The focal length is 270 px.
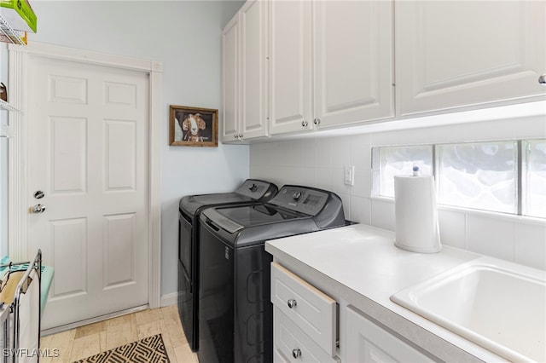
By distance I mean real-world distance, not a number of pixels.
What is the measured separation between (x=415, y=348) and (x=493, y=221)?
0.70 metres

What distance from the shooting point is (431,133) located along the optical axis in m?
1.21

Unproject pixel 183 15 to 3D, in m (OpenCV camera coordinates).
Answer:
(-0.77, -1.43, 2.31)

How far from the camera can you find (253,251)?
119 cm

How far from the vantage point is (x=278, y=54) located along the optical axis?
5.22ft

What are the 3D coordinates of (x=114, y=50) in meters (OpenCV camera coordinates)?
(-1.22, -1.01, 2.07)

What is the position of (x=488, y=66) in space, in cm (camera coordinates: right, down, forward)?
(58, -31, 73)

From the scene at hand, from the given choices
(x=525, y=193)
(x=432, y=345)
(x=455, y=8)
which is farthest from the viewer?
(x=525, y=193)

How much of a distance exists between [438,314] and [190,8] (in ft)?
8.92

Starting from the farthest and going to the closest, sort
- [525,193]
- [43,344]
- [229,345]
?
1. [43,344]
2. [229,345]
3. [525,193]

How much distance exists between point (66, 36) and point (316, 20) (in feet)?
5.93

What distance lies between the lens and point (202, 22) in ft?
7.79

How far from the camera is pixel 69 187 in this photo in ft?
6.56

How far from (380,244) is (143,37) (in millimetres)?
2311

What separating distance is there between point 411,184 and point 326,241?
0.43 metres

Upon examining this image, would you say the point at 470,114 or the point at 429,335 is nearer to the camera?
the point at 429,335

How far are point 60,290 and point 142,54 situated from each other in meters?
1.92

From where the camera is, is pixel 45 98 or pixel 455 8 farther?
pixel 45 98

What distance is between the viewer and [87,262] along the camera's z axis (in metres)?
2.08

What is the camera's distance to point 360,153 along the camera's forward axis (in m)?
1.53

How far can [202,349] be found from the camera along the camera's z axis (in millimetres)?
1545

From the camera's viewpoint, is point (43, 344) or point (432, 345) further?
point (43, 344)

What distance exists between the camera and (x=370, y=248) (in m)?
1.13
